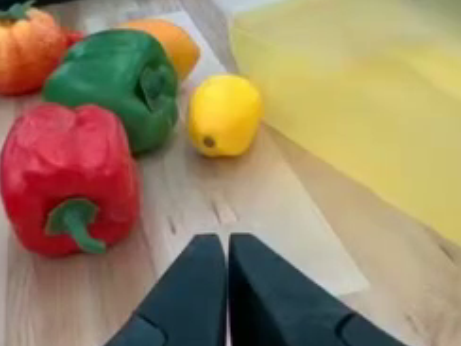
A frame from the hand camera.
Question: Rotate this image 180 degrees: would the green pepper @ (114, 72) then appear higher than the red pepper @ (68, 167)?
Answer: No.

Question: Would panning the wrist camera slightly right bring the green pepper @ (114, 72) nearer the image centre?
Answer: No.

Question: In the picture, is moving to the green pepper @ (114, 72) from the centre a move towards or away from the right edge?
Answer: Away from.

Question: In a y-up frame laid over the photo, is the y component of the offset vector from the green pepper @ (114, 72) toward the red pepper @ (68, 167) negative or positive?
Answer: Negative.

